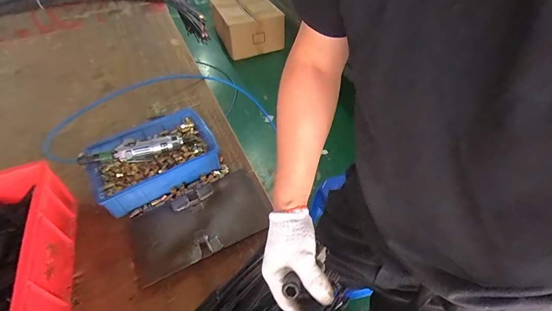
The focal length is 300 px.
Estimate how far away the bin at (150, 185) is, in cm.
76.9
